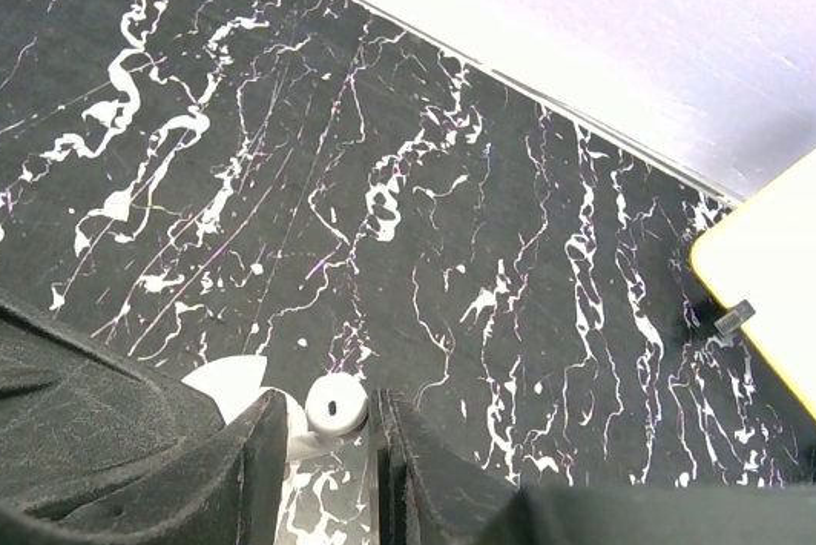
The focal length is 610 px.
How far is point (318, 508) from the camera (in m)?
0.30
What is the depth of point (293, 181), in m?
0.37
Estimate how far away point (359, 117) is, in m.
0.41
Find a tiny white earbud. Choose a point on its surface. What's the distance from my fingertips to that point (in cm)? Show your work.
Where the fingertips would meet: at (325, 400), depth ≈ 14.9 cm
Tiny white earbud: at (338, 396), depth ≈ 14.6 cm
Forward = object depth - fingertip depth = 14.6 - 14.9 = -0.3 cm
Right of the fingertips ≈ 0.3 cm
Down from the fingertips ≈ -0.1 cm
Total distance = √(forward² + right² + down²) = √((-0.3)² + 0.3² + (-0.1)²) = 0.4 cm
